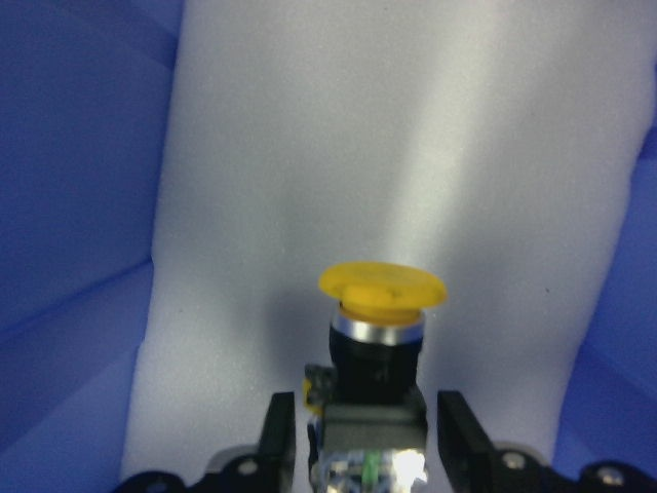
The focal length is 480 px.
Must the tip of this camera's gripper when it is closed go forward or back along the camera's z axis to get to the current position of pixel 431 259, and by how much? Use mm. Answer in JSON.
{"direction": "forward", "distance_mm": 33}

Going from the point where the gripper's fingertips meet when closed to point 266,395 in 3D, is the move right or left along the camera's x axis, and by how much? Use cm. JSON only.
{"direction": "left", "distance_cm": 3.9}

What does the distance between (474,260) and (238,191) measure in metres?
0.098

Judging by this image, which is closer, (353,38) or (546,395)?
(353,38)

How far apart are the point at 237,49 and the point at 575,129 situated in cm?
13.2

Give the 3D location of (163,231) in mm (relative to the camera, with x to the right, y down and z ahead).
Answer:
(-66, -6, 190)

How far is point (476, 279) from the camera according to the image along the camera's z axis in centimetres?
19.3

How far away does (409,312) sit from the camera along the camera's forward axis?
14.5 cm

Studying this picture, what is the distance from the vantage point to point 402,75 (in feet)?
0.597

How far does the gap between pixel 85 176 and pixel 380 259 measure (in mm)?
110

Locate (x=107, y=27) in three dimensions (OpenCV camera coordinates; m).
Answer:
(-0.061, -0.060, 0.130)

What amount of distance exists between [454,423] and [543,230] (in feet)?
0.305

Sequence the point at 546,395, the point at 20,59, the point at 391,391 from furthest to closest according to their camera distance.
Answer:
the point at 546,395 > the point at 391,391 > the point at 20,59

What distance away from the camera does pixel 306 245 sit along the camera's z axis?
0.633 ft

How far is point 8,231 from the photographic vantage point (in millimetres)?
107

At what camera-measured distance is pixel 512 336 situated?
196 mm

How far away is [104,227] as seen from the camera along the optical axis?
14.9 centimetres

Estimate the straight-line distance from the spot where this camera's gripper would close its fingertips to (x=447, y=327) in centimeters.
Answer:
5.7

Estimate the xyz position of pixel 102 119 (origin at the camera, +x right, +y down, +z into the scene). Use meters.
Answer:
(-0.065, -0.036, 0.136)

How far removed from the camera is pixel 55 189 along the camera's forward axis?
0.121 meters

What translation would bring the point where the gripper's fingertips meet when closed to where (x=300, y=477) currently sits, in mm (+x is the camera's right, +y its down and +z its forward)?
(-24, 38, 38)

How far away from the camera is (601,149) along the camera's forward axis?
0.602ft

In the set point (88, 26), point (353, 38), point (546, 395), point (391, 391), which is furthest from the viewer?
point (546, 395)

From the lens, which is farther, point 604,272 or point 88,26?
point 604,272

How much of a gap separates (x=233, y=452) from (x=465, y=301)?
0.105 meters

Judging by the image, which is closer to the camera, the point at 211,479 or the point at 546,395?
the point at 211,479

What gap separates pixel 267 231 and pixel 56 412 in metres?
0.093
